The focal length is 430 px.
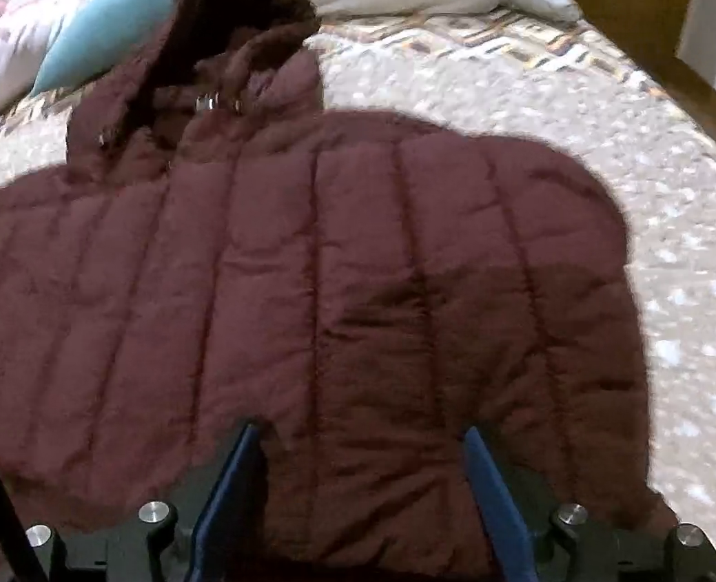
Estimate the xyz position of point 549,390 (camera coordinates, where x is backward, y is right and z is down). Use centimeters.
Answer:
(-11.3, 5.6, 2.9)

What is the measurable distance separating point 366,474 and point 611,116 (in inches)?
13.49

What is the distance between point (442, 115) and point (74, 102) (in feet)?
1.595

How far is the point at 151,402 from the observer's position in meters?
0.126

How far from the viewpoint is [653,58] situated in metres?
1.948

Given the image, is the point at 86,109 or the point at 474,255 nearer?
the point at 474,255

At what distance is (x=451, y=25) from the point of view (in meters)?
0.457

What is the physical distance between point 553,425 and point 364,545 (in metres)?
0.062

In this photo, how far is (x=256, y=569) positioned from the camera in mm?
93

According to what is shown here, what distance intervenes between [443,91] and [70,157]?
29.4 centimetres

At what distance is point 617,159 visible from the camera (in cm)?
24.3

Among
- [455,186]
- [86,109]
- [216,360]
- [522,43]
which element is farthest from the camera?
[522,43]

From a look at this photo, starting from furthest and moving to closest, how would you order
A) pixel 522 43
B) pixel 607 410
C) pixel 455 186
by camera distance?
pixel 522 43 → pixel 455 186 → pixel 607 410

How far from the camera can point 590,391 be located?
11.0 centimetres

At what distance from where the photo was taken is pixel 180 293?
15.4 cm

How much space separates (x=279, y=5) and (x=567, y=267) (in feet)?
1.354

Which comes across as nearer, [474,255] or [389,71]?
[474,255]

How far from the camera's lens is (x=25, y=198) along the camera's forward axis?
21.3 cm

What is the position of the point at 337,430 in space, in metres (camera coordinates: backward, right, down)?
(-0.115, -0.006, 0.039)

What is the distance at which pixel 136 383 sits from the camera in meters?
0.131

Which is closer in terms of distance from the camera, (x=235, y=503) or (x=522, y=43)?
(x=235, y=503)

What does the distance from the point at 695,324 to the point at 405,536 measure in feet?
0.555

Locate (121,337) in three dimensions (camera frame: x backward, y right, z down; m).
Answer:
(-0.143, -0.091, 0.016)
